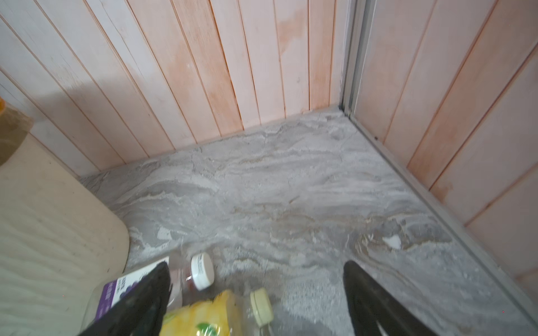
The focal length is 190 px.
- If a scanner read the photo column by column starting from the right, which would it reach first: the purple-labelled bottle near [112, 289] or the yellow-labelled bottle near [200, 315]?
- the yellow-labelled bottle
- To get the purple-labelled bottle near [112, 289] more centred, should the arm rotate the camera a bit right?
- no
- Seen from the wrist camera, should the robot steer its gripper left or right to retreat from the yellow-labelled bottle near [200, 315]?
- right
